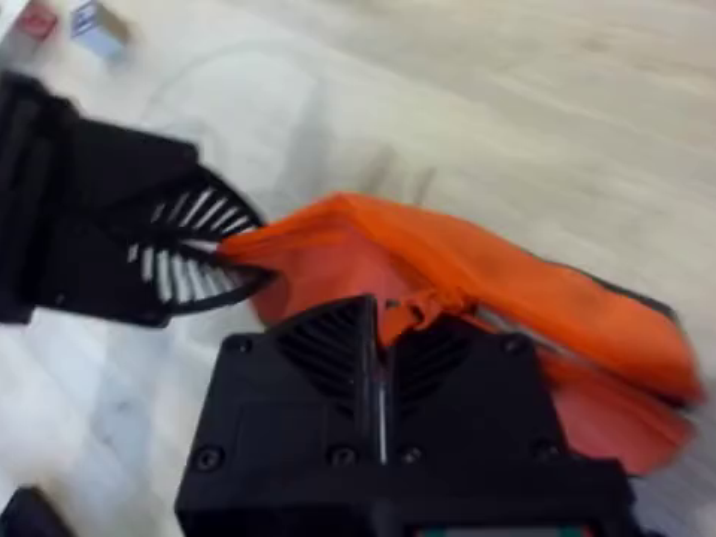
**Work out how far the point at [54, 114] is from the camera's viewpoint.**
23.0 cm.

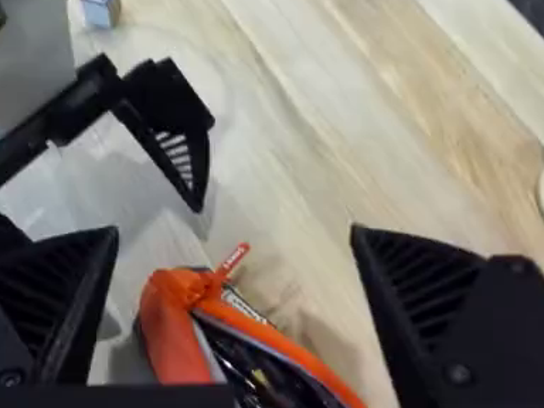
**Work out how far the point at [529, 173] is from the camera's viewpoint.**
49.5 cm.

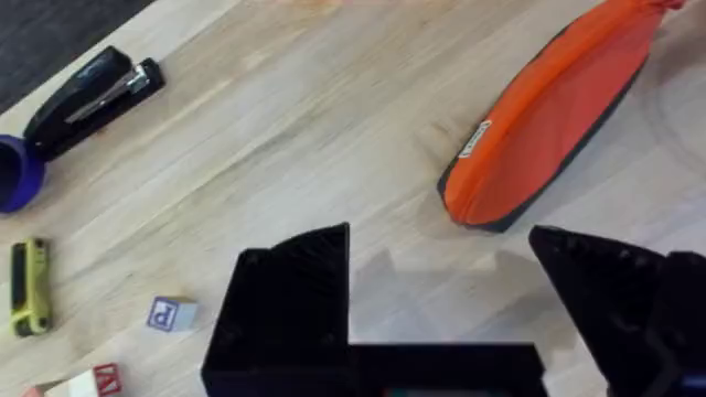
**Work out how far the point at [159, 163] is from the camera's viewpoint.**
46.9 cm.

